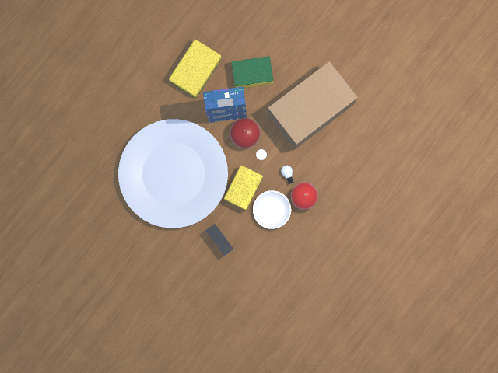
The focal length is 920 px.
the sponge at <243, 187> camera range	2.07 meters.
point <255, 186> range from camera	2.07 meters.
d(the box at <312, 105>, point <255, 186>)	0.22 meters.
depth of the bowl at <271, 209>	2.10 meters.
the box at <312, 105> depth	2.03 meters.
distance camera to point <64, 260>	2.09 meters.
est. distance the sponge at <243, 187> to the bowl at <271, 209>	0.09 meters.
